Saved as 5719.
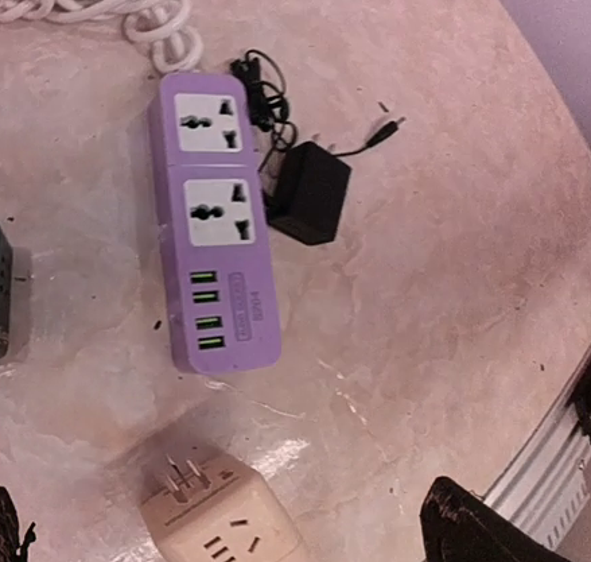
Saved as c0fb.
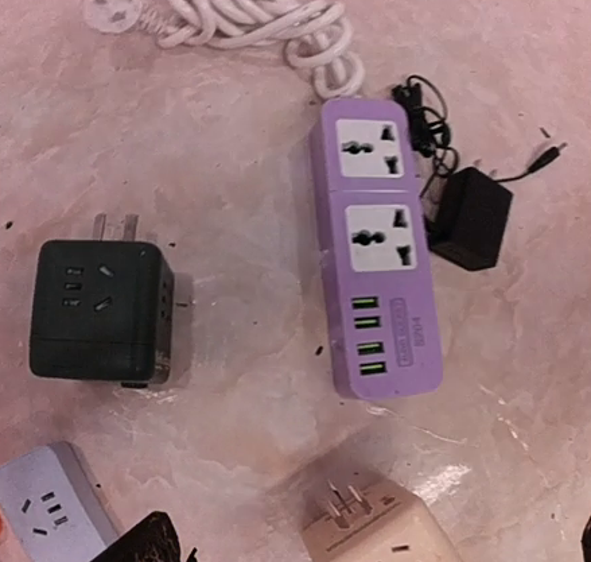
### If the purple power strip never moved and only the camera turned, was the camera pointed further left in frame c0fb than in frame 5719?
yes

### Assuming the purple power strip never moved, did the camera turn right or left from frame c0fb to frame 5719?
right

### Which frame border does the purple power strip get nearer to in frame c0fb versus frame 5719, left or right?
right

